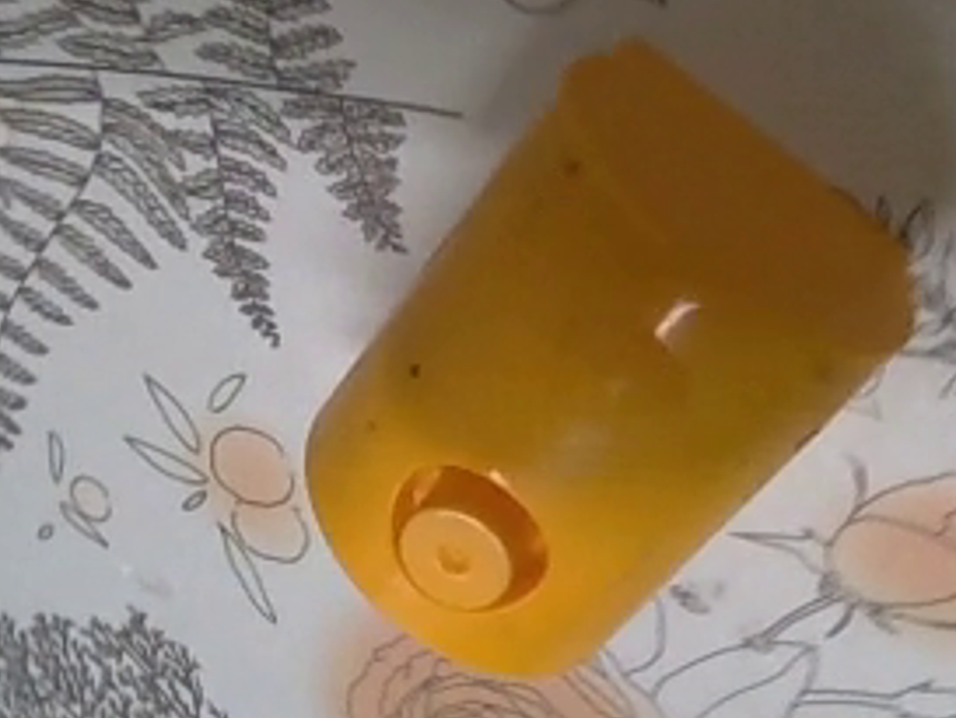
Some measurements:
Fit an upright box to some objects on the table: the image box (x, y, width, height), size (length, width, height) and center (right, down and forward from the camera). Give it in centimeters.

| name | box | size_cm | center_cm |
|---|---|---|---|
| orange plastic toy block | [308, 42, 602, 634] | [4.4, 3.1, 3.2] | [1.0, 0.0, 11.6] |

